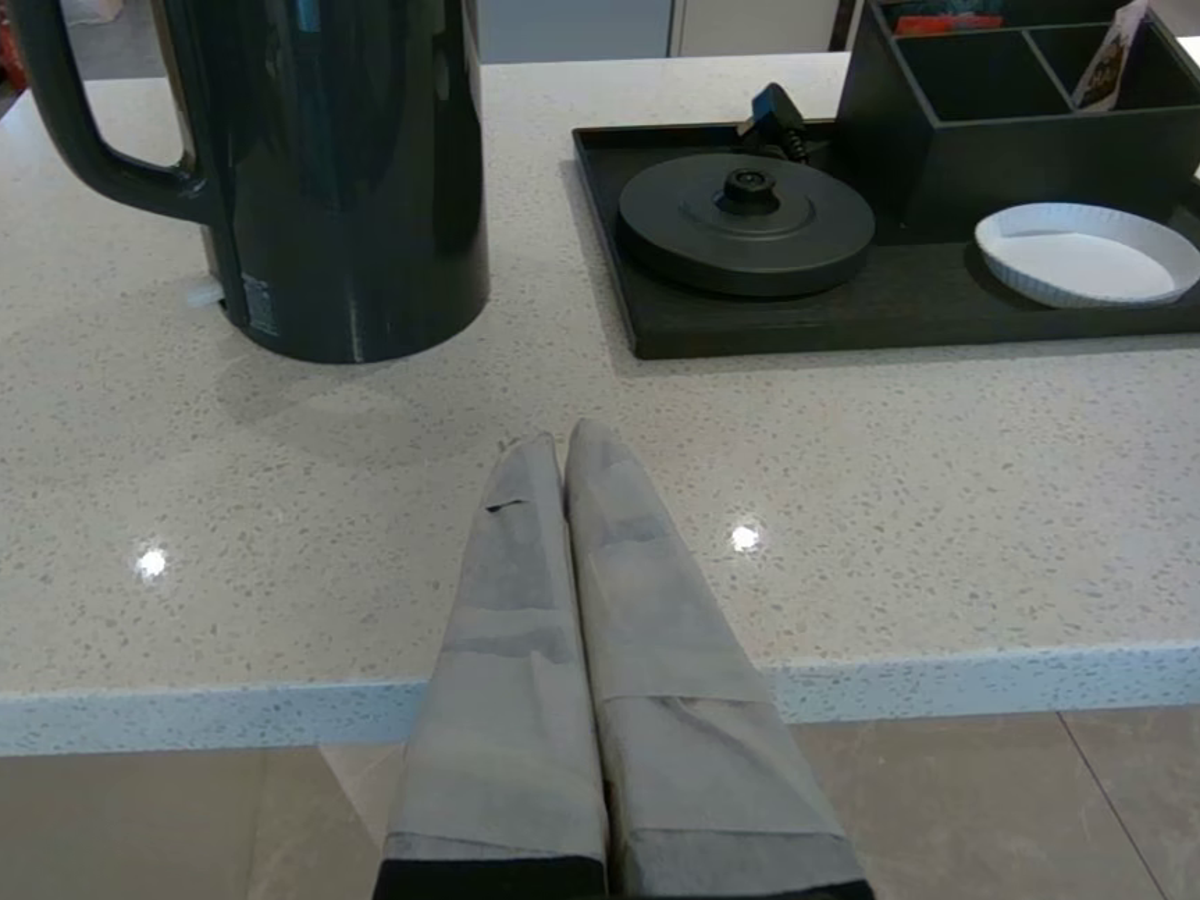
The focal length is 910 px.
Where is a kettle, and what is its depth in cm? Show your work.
Location: (338, 167)
Edges: (82, 182), (484, 182)
Size in the image = 484 - 82 = 402 px
Real size ≈ 17.0 cm
Distance = focal length * real size / size in the image = 910 * 17.0 / 402 = 38.5 cm
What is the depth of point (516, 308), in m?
0.47
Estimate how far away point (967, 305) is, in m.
0.46
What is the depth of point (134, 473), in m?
0.39
